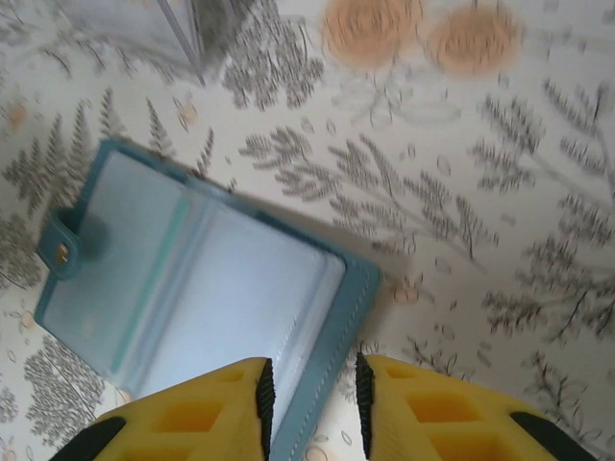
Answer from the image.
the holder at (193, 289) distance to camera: 155 mm
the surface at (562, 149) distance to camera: 126 mm
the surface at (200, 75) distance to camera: 176 mm
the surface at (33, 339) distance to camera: 199 mm
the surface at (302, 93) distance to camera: 161 mm
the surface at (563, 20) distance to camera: 130 mm
